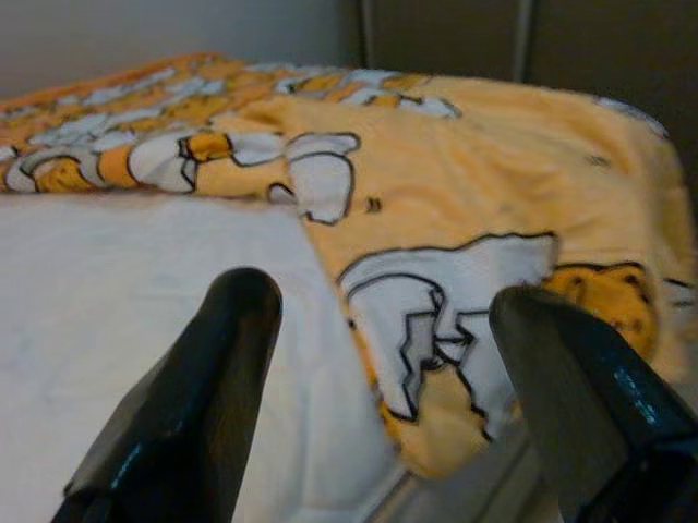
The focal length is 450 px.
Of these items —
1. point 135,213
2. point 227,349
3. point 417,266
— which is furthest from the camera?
point 135,213

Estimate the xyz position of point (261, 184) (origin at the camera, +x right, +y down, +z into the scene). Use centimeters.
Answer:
(-11.1, -9.6, 54.4)

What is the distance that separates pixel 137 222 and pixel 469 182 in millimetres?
397

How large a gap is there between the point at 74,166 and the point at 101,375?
39.3cm

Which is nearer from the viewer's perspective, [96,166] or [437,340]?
[437,340]

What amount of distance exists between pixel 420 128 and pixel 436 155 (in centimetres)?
5.9

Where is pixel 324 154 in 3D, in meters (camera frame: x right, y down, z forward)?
(-0.033, -0.129, 0.525)

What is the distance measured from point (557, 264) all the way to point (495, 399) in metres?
0.149

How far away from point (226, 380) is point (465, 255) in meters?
0.379

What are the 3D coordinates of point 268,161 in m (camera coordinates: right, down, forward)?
(-0.105, -0.128, 0.560)

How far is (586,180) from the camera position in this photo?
449 mm

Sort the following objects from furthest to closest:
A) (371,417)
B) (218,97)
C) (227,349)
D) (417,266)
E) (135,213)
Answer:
(218,97) > (135,213) > (417,266) > (371,417) > (227,349)

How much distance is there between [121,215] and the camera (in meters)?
0.568

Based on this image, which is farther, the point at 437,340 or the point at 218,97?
the point at 218,97

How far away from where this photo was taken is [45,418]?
0.322m

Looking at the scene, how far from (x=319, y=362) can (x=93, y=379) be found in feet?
0.583

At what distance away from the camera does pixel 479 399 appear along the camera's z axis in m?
0.364

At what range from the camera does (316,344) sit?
1.167ft

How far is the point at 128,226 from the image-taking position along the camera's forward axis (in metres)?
0.542

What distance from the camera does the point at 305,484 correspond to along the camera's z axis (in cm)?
30.1

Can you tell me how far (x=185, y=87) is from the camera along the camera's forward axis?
1048mm

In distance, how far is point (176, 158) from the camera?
1.889 feet

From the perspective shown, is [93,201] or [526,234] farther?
[93,201]
